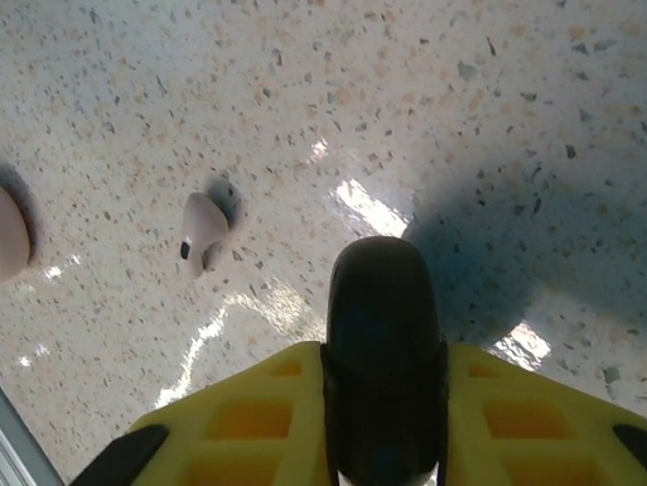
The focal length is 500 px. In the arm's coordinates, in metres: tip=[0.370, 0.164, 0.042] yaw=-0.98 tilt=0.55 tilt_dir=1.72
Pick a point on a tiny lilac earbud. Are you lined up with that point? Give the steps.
Tiny lilac earbud: pixel (206, 226)
Spot straight below the gripper: (452, 302)
Error right in the image ≈ -0.075 m
Error up in the image ≈ 0.010 m
Image right, in the arm's axes = (cos(yaw), sin(yaw)) = (cos(-0.98), sin(-0.98)) = (0.557, -0.830)
Image up, in the arm's axes = (-sin(yaw), cos(yaw)) = (0.830, 0.557)
Move = error right × image right + error up × image up = -0.075 × (0.557, -0.830) + 0.010 × (0.830, 0.557) = (-0.033, 0.068) m
New position = tip + move = (0.370, 0.164) + (-0.033, 0.068) = (0.337, 0.232) m
Length of the move = √((-0.033)² + 0.068²) = 0.076 m
Lined up (within 0.02 m)? 0.076 ≥ 0.02, so no
